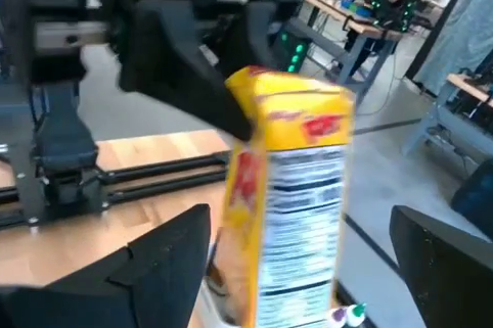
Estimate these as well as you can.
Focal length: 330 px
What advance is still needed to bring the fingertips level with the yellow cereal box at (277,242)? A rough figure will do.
2 centimeters.
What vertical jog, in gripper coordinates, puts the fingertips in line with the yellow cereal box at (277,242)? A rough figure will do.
Down 2 centimeters.
